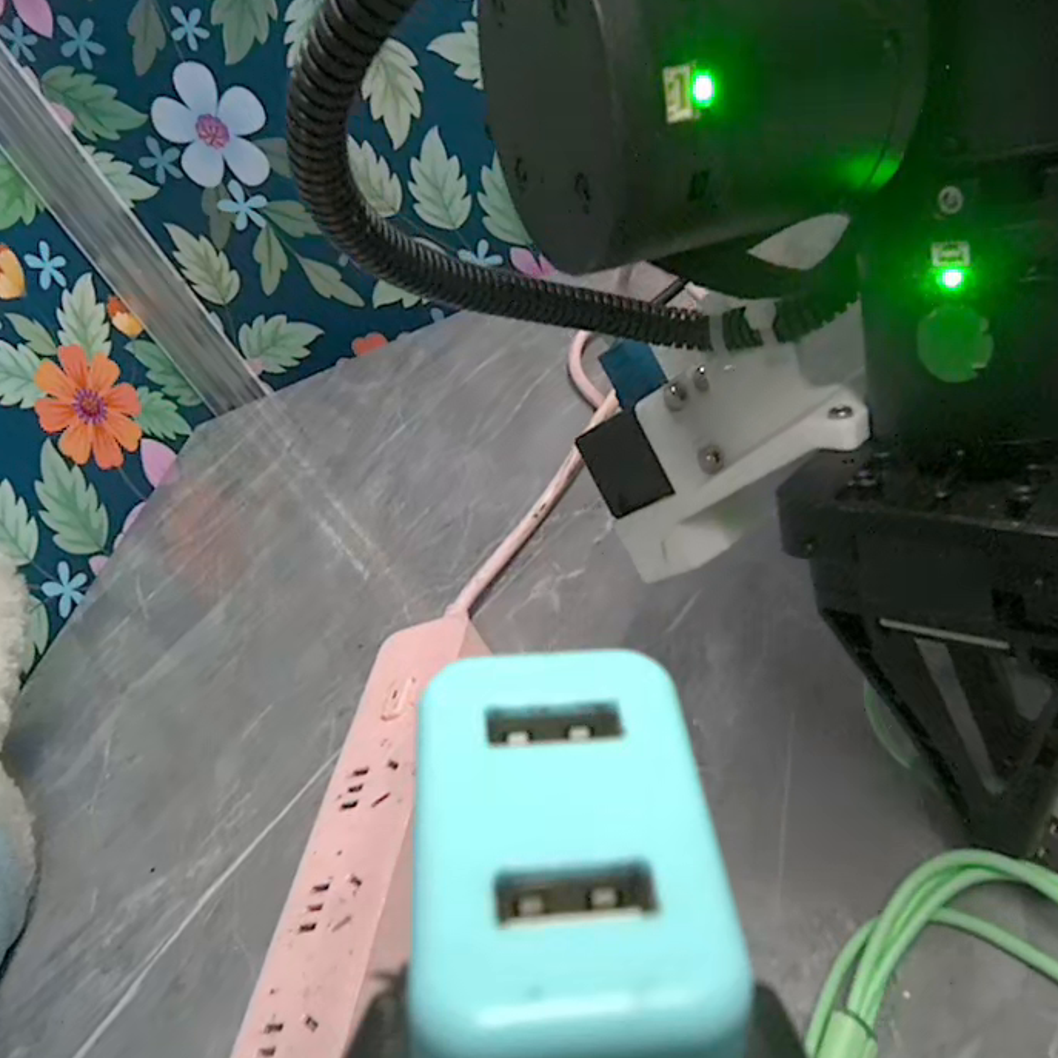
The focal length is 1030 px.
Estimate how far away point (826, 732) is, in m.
0.328
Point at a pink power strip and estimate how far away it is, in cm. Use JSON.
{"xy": [341, 938], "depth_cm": 32.7}
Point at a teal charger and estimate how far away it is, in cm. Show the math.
Location: (576, 944)
Edge pixels: (406, 1011), (751, 995)
Size in pixels = √((751 - 406)² + (1011 - 995)²) = 345 px
True size ≈ 2.4 cm
Depth = focal length × true size / size in pixels = 1030 × 2.4 / 345 = 7.2 cm
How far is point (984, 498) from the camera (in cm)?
21.0
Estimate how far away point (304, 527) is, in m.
0.618
